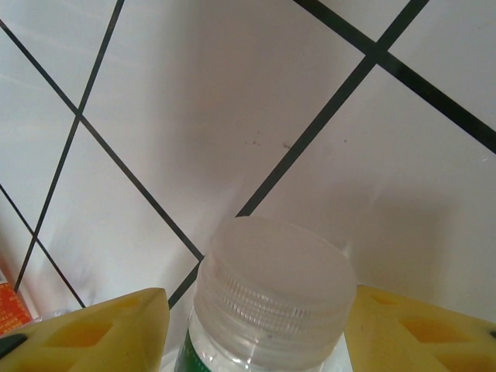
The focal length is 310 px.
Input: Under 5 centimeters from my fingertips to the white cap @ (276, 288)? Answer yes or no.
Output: yes
